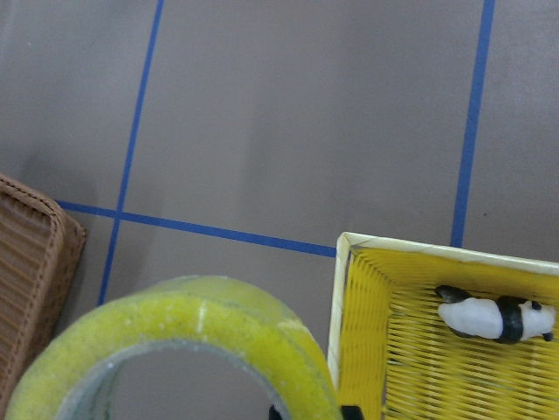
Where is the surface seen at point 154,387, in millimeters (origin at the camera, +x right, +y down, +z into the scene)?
(-142, 202, 456)

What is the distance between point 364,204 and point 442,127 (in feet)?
0.343

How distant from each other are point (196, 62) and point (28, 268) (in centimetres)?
35.2

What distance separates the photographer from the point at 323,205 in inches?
16.53

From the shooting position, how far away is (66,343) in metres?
0.115

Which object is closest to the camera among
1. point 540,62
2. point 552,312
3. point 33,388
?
point 33,388

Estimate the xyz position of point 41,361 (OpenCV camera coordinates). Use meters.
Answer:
(-0.068, 0.044, 0.115)

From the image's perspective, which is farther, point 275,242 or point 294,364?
point 275,242

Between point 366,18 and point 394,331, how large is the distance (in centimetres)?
32.4

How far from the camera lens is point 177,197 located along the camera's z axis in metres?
0.485

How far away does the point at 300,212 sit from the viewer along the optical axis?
42.8 cm

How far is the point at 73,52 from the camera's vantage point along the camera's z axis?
0.588 meters

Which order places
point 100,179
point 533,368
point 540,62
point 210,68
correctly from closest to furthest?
point 533,368, point 540,62, point 210,68, point 100,179

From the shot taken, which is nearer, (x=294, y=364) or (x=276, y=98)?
(x=294, y=364)

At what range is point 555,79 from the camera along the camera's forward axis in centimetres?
36.1

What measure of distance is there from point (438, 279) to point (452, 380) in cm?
8.7

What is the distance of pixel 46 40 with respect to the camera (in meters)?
0.613

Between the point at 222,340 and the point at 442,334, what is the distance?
0.298m

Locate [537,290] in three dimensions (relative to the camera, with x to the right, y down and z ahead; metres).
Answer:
(0.200, 0.063, 0.312)

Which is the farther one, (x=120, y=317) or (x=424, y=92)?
(x=424, y=92)

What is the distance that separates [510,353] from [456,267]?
0.093 metres

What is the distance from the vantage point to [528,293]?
0.324 meters

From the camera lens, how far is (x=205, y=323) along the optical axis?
0.113 m
